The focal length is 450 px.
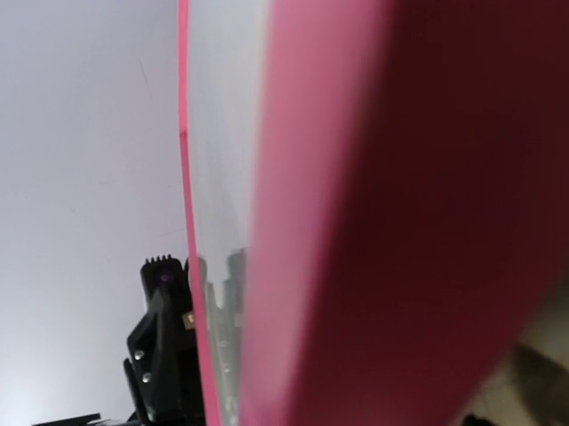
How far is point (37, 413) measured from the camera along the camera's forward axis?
2.566 ft

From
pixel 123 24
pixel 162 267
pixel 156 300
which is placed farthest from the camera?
pixel 123 24

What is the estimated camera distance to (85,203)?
75.7 centimetres

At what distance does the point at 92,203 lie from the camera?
29.83 inches

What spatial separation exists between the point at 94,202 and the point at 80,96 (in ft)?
0.620

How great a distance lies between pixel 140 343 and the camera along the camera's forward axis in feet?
0.979

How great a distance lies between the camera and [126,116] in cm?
75.0

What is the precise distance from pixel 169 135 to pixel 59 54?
25.3 centimetres

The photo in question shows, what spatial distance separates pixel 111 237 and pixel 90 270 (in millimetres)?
73

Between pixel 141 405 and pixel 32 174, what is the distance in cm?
60.2

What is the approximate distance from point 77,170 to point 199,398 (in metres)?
0.583

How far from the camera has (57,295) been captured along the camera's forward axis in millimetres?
767

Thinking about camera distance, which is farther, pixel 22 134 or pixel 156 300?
pixel 22 134

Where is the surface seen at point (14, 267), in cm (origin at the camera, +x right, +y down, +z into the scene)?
(-48.6, 10.0, 75.7)

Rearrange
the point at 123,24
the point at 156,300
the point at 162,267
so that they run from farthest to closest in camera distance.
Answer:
the point at 123,24, the point at 162,267, the point at 156,300

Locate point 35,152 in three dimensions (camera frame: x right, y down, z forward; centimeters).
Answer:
(-43.5, -10.9, 74.3)

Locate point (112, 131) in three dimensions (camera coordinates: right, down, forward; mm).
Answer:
(-289, -141, 750)

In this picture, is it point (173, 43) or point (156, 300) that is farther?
point (173, 43)

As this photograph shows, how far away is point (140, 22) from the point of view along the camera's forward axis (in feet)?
2.420

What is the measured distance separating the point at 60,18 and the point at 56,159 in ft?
0.838

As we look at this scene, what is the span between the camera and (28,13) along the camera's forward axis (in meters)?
0.722

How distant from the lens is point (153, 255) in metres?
0.773
